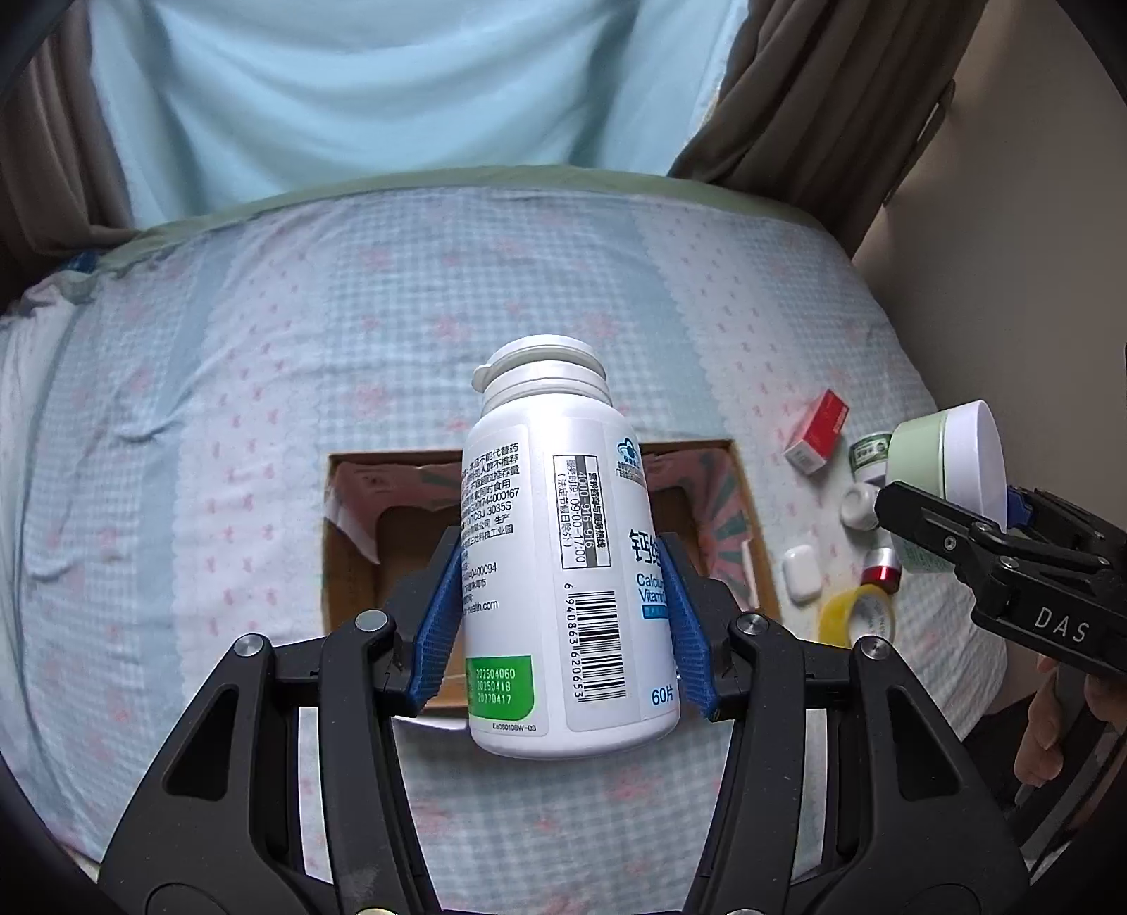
**How far away does the white vitamin bottle sit from the point where this was shot?
Options: 16.1 cm | 8.4 cm**
8.4 cm

**Tell me the distance from the camera to the white earbud case.
Options: 78.7 cm | 160.0 cm | 38.7 cm**
38.7 cm

**Let me know whether the white vitamin bottle exceeds 2 cm in width.
Options: Yes | No**
Yes

**The white vitamin bottle seen at (557, 564) from the open cardboard box seen at (353, 564), distance?
Options: 54.1 cm | 12.5 cm | 26.0 cm | 112.5 cm**
26.0 cm

